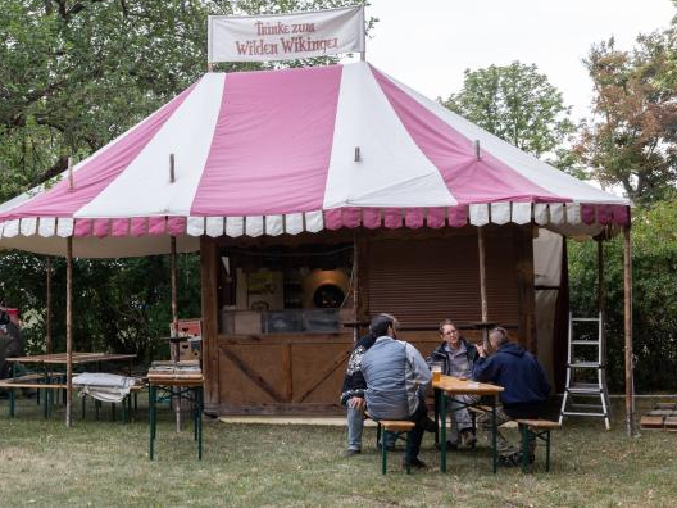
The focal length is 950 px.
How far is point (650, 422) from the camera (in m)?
9.789
